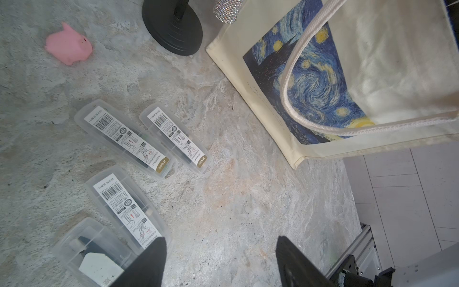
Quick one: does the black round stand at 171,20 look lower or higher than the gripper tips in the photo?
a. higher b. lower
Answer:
a. higher
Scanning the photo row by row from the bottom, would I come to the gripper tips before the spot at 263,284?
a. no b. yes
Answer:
a. no
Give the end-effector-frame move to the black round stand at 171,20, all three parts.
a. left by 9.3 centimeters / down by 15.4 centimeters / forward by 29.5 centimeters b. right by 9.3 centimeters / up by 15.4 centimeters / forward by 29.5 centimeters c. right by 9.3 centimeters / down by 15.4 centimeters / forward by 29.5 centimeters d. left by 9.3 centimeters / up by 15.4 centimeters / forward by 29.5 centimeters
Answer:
d. left by 9.3 centimeters / up by 15.4 centimeters / forward by 29.5 centimeters
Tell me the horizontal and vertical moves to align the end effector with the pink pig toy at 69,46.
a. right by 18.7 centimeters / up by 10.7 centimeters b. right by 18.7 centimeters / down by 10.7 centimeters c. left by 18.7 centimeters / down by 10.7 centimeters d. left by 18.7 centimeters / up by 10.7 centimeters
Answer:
d. left by 18.7 centimeters / up by 10.7 centimeters
